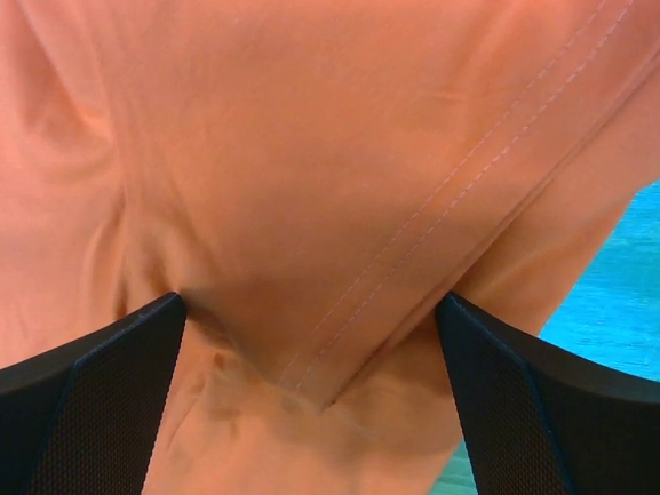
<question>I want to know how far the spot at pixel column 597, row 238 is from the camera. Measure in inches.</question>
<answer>approximately 5.4 inches</answer>
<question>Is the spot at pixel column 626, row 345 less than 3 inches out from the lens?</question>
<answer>no</answer>
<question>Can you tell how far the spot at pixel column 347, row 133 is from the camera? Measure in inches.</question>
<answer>approximately 5.3 inches</answer>
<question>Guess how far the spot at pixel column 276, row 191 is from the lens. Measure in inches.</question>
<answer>approximately 5.6 inches</answer>
